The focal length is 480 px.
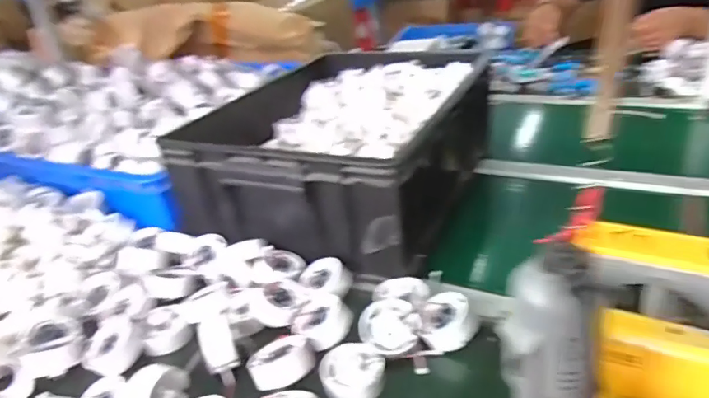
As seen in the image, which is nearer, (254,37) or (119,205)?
(119,205)

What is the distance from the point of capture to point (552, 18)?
1.278 metres

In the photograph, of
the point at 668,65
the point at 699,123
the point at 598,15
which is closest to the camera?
the point at 699,123

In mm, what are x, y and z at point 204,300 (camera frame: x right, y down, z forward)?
(-174, 117, 560)

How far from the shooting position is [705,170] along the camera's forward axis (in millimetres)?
921

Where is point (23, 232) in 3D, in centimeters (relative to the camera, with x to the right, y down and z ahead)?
(-45.9, 4.7, 67.1)

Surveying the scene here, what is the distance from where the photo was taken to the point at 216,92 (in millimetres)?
818

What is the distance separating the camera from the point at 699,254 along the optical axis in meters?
0.343

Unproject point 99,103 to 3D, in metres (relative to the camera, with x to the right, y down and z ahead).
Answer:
(-0.418, -0.156, 0.792)

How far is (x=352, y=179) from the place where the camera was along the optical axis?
520mm

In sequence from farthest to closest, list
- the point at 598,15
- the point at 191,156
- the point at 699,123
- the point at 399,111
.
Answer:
the point at 598,15 > the point at 699,123 > the point at 399,111 > the point at 191,156

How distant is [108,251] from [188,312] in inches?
7.28

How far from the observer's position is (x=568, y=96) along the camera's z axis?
104.6cm

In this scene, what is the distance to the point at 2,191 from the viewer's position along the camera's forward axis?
75.7cm

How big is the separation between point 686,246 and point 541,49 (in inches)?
42.98

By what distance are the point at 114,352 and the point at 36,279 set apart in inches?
7.92

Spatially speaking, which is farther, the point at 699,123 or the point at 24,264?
the point at 699,123

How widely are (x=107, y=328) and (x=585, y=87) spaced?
1.046m

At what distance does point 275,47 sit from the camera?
4.379 ft

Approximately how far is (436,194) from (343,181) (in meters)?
0.184

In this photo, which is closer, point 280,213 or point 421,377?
point 421,377

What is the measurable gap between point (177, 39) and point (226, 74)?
57.1cm

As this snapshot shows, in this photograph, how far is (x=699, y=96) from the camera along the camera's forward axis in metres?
0.935
